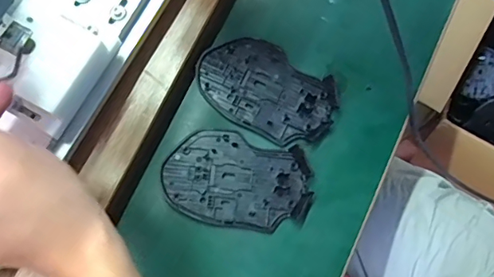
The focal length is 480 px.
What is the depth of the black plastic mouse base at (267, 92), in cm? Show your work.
Opposite edges: (200, 57), (332, 122)
Physical size ~ 12.3 cm
Apparent size = sqrt((332 - 200)**2 + (122 - 57)**2) = 147 px
Distance from the camera = focal length * physical size / apparent size = 480 * 12.3 / 147 = 40.2 cm
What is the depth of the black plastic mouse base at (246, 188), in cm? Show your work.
Opposite edges: (162, 165), (311, 201)
Physical size ~ 12.3 cm
Apparent size = sqrt((311 - 162)**2 + (201 - 165)**2) = 153 px
Distance from the camera = focal length * physical size / apparent size = 480 * 12.3 / 153 = 38.6 cm
